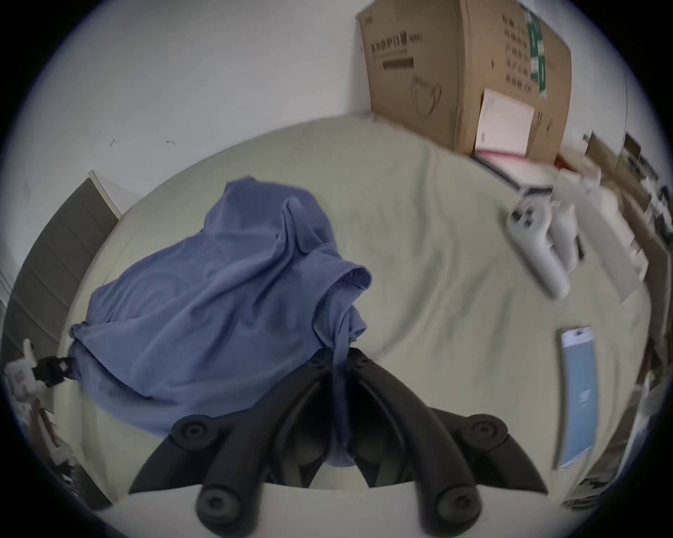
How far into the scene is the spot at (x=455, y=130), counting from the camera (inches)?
Approximately 12.2 inches

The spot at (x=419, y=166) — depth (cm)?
Approximately 30.2 centimetres

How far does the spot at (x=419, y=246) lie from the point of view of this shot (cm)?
Approximately 19.5 centimetres

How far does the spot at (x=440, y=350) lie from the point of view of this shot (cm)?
Approximately 13.3 centimetres

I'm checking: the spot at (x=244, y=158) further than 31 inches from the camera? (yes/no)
No

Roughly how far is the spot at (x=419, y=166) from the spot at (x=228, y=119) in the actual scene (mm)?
Approximately 824 millimetres

